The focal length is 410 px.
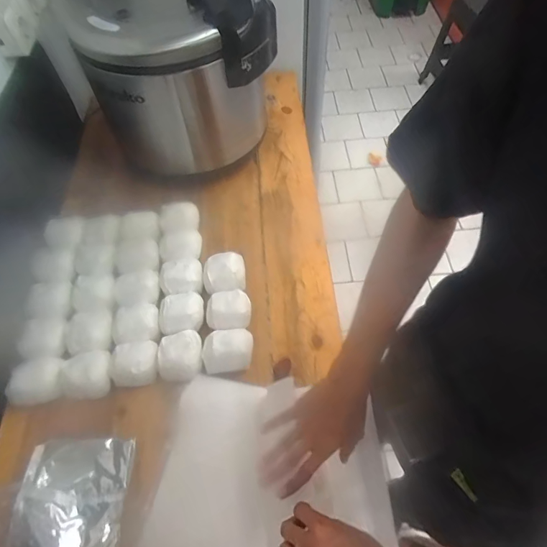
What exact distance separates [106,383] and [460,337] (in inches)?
21.70

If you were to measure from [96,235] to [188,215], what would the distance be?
18.6 centimetres

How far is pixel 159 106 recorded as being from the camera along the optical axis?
0.714 metres

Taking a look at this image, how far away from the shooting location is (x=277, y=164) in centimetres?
93.7

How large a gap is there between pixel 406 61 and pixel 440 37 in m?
0.302

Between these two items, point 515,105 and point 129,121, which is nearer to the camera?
point 515,105

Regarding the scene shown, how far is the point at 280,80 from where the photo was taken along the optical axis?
3.454ft

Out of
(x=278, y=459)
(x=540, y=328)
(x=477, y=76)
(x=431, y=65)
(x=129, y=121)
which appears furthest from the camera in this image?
(x=431, y=65)

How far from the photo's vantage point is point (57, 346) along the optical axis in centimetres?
75.6

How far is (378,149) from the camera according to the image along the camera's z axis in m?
1.765

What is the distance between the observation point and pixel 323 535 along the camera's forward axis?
0.484 metres

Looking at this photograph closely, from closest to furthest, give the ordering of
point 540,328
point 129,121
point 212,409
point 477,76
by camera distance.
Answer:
point 477,76 → point 540,328 → point 212,409 → point 129,121

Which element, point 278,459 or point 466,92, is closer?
point 466,92

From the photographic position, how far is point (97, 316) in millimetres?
752

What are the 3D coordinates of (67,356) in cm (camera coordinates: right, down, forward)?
(-36.4, 14.5, 73.7)

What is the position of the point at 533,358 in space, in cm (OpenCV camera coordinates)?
(26.3, 8.5, 42.1)

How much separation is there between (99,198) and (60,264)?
0.241 meters

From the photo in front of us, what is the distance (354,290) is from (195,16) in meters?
1.111

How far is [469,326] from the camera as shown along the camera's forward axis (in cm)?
44.4

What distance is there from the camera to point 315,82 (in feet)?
3.882

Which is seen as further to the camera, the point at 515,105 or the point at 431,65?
the point at 431,65

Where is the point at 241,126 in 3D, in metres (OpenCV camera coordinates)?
(-0.066, -0.305, 0.827)

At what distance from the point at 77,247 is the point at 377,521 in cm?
69.5
